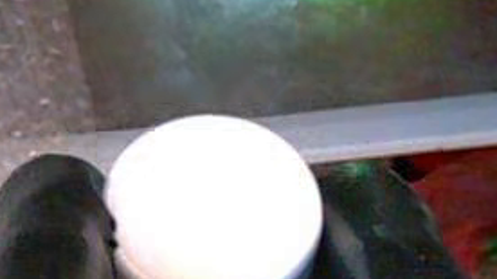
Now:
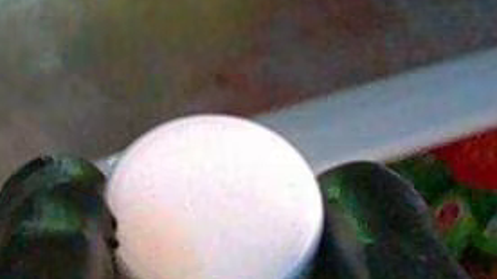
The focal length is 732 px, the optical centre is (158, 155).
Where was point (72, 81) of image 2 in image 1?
[289, 68]
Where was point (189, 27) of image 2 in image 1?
[381, 44]
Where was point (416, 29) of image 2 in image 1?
out of view
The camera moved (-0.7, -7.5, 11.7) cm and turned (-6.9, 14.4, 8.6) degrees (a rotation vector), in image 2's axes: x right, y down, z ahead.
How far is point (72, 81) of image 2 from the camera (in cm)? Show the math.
Same point in image 1: (289, 68)
Lens distortion: small
With the camera's turn undone = (289, 68) rotated by (6.9, -14.4, -8.6) degrees = (84, -27)
Shift in y = -27 - 81 = -108 px
Pixels from centre = -27 - 155 = -182 px
Depth = (focal length * move down - pixels from centre * move ahead) / shift = (732 * (-7.5) - (-182) * 11.7) / (-108) = (-5490 - (-2129.4)) / (-108) = -3360.6 / (-108) = 31.1 cm
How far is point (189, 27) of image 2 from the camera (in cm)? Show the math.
Same point in image 1: (381, 44)
Lens distortion: small
With the camera's turn undone = (381, 44) rotated by (6.9, -14.4, -8.6) degrees = (169, -60)
Shift in y = -60 - 27 = -87 px
Pixels from centre = -60 - 155 = -215 px
Depth = (focal length * move down - pixels from centre * move ahead) / shift = (732 * (-7.5) - (-215) * 11.7) / (-87) = (-5490 - (-2515.5)) / (-87) = -2974.5 / (-87) = 34.2 cm
